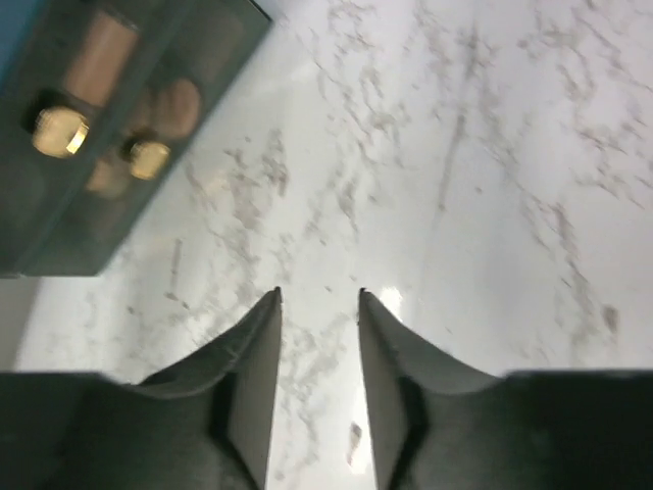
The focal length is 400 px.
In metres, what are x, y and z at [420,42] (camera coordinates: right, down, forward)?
(0.073, -0.154, 0.299)

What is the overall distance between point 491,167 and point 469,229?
4.4 centimetres

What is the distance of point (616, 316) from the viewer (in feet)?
0.754

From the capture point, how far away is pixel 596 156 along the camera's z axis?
0.792 feet

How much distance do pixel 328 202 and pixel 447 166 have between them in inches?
3.79

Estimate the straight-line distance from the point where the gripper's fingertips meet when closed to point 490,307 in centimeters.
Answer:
15.9

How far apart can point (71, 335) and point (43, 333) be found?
6.0 cm

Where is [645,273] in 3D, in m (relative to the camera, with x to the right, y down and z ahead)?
(0.183, 0.016, 0.226)

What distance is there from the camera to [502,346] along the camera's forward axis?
0.256m

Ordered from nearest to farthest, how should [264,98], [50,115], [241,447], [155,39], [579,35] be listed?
1. [241,447]
2. [579,35]
3. [50,115]
4. [155,39]
5. [264,98]

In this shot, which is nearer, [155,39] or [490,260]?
[490,260]

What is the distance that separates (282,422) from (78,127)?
0.276 m

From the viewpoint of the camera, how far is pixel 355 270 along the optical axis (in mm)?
308

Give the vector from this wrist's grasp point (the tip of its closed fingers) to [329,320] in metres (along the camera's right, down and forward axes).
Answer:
(0.005, 0.038, 0.166)

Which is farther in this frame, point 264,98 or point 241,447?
point 264,98

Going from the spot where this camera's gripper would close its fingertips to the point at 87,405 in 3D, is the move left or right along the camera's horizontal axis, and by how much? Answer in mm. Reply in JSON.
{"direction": "left", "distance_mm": 19}

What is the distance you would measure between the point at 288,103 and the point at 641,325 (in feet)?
0.982

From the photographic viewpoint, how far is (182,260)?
0.392 meters

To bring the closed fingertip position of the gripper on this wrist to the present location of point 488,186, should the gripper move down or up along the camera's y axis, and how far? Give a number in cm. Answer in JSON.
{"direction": "up", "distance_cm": 6.1}

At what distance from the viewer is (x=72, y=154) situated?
0.324 meters

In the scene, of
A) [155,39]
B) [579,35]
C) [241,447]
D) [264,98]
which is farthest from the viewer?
[264,98]

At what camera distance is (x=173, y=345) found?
38.8 centimetres

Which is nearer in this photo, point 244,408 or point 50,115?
point 244,408

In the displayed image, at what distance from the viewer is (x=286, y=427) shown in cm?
32.4

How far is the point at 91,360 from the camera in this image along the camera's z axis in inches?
17.52

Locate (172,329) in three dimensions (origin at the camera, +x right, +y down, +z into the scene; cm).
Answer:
(-14.9, 8.2, 39.1)

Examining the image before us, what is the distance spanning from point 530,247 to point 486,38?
0.491 ft
